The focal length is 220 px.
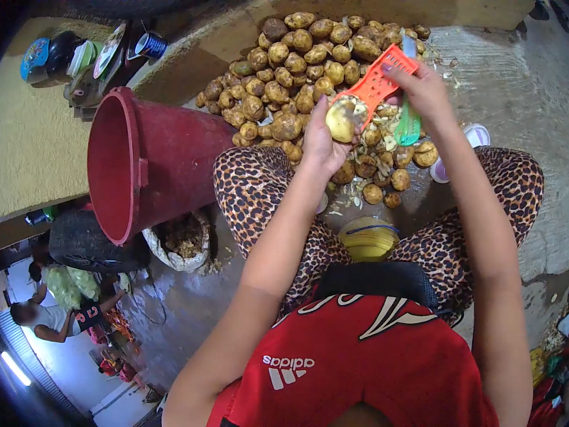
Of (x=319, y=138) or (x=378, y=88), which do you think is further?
(x=319, y=138)

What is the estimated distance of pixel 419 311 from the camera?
0.672ft

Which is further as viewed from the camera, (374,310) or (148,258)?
(148,258)

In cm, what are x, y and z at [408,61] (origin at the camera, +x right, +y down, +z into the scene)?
(15.4, -19.8, 19.8)

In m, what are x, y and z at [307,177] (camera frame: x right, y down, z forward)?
(0.032, -0.052, 0.309)

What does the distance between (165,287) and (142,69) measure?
1.293 m

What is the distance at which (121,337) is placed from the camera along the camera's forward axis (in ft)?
6.163

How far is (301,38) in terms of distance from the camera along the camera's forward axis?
438mm

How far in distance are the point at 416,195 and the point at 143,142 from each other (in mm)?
823

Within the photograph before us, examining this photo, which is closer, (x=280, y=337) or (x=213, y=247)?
(x=280, y=337)

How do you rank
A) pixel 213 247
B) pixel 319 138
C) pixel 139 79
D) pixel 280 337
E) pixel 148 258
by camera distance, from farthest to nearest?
pixel 148 258 > pixel 213 247 > pixel 139 79 > pixel 319 138 > pixel 280 337

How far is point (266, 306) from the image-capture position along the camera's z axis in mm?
303

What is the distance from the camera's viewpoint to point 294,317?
251mm

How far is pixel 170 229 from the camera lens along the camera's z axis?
0.983 meters

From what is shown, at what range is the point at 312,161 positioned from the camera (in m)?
0.303

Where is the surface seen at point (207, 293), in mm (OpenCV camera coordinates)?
(-451, 459, 1159)

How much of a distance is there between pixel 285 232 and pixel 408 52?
331 mm

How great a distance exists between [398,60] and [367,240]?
373 mm

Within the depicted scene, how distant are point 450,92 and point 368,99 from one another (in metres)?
0.541

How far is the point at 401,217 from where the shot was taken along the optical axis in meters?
0.683

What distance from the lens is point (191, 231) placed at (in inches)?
36.26

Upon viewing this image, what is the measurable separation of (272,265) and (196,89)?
904 mm

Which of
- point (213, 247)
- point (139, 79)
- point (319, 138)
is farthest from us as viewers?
point (213, 247)
